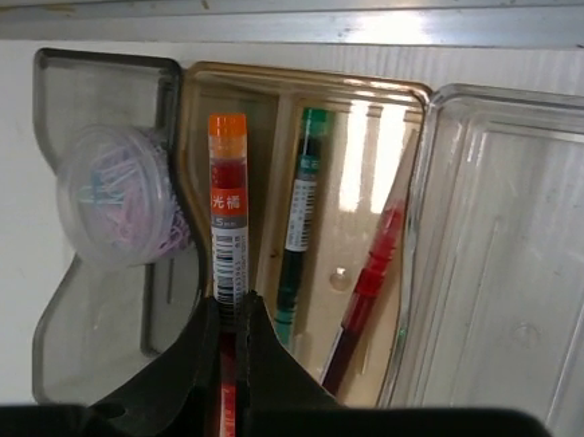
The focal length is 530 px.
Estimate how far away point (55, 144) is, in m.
0.220
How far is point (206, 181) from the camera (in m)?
0.190
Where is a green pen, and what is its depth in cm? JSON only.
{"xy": [301, 216], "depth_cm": 21.9}
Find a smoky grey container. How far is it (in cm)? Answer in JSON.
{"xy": [91, 343], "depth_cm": 26.7}
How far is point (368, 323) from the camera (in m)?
0.219
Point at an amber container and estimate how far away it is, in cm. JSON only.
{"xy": [296, 77], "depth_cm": 21.9}
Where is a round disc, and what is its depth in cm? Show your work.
Position in the image: (121, 196)
Endpoints: (94, 125), (136, 265)
Apparent span = sqrt((136 - 94)^2 + (265 - 125)^2) = 146 px
Physical span ≈ 5.8 cm
Distance = focal length * physical span / apparent span = 530 * 5.8 / 146 = 21.1 cm
